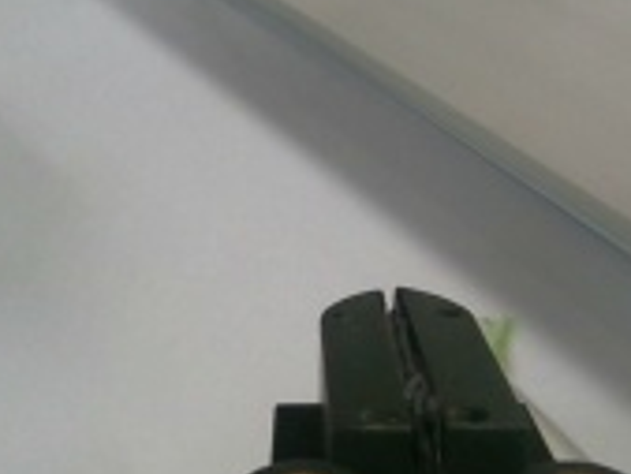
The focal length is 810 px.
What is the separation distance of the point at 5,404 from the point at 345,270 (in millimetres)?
111

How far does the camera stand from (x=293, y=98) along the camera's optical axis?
312mm

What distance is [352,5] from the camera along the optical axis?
12.60 inches

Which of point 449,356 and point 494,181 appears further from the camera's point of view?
point 494,181

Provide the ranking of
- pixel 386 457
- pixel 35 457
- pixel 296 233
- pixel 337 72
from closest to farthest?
pixel 386 457 → pixel 35 457 → pixel 296 233 → pixel 337 72

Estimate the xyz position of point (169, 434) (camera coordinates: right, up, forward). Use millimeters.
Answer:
(-41, -56, 226)

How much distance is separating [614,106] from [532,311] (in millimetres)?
80

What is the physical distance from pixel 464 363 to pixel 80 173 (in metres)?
0.23

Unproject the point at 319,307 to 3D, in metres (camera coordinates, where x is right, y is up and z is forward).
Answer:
(0.001, -0.022, 0.249)

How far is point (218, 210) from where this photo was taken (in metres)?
0.28

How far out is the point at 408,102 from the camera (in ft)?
0.97

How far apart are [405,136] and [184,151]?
0.08 metres

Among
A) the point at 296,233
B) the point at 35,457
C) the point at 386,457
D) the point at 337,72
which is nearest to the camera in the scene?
the point at 386,457

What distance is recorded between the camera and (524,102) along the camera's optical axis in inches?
10.91

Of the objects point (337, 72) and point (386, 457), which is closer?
point (386, 457)

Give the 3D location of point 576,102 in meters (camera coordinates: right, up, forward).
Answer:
(0.087, 0.044, 0.275)

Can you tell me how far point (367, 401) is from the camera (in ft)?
0.27

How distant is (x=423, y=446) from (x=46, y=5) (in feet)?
1.10

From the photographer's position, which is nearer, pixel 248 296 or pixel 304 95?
pixel 248 296

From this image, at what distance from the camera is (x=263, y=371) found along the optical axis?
0.24 meters

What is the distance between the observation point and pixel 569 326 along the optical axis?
23.7 centimetres

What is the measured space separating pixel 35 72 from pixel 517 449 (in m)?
0.30

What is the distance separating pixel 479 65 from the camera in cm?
29.1
